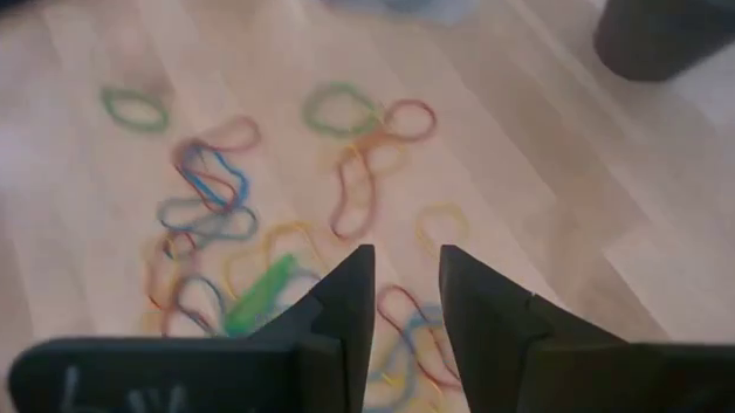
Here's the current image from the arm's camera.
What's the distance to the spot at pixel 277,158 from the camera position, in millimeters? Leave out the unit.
334
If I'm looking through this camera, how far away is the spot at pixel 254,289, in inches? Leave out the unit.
11.9
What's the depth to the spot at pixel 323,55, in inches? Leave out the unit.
14.2
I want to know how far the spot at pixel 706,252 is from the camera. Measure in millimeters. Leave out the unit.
280
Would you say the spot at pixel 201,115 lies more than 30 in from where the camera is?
No.
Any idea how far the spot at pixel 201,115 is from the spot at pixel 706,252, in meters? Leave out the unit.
0.430
